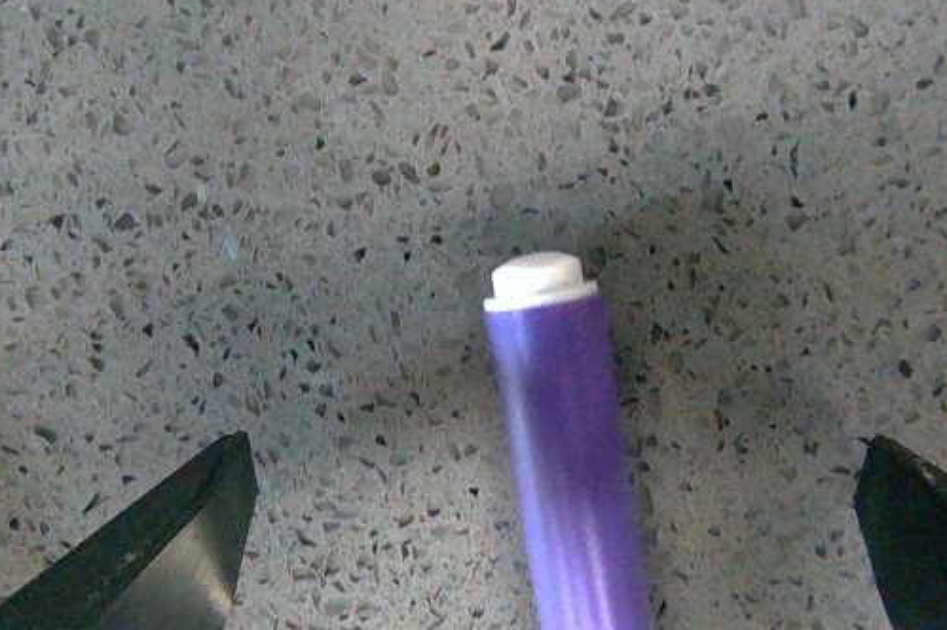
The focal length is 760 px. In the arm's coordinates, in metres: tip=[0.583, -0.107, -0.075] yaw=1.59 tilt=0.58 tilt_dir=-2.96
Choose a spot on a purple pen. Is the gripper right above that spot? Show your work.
Purple pen: pixel (574, 505)
Spot straight below the gripper: (546, 466)
Gap right in the image ≈ 0.003 m
Gap up in the image ≈ -0.004 m
Image right, in the arm's axes = (cos(yaw), sin(yaw)) = (cos(1.59), sin(1.59)) = (-0.019, 1.000)
Image up, in the arm's axes = (-sin(yaw), cos(yaw)) = (-1.000, -0.019)
Move = gap right * image right + gap up * image up = 0.003 * (-0.019, 1.000) + (-0.004) * (-1.000, -0.019) = (0.004, 0.003) m
Goal = tip + move = (0.583, -0.107) + (0.004, 0.003) = (0.587, -0.104) m
Distance to move = sqrt(0.004^2 + 0.003^2) = 0.005 m
Lined up (within 0.02 m)? 0.005 < 0.02, so yes
